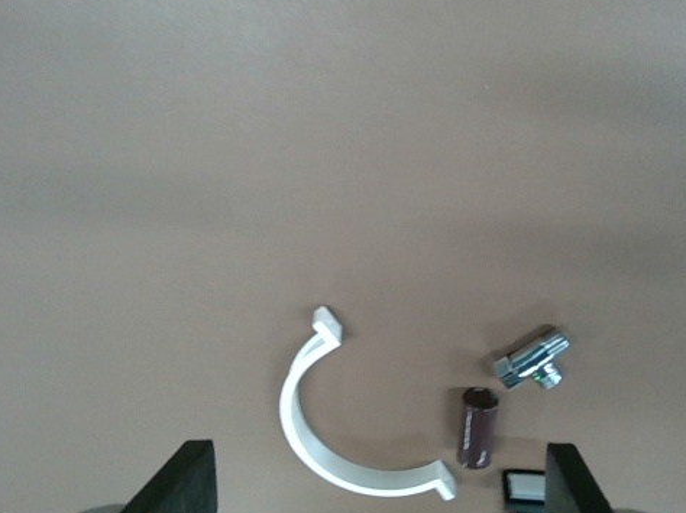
If the gripper drifted off the white curved clip near (358,479) and ended up over the brown cylinder near (479,403), which way did it drift, right or left?
A) left
B) right
B

If a cover slid in from the right edge of the image, would the white curved clip near (358,479) be hidden before or after the brown cylinder near (479,403)?
A) before
B) after
B

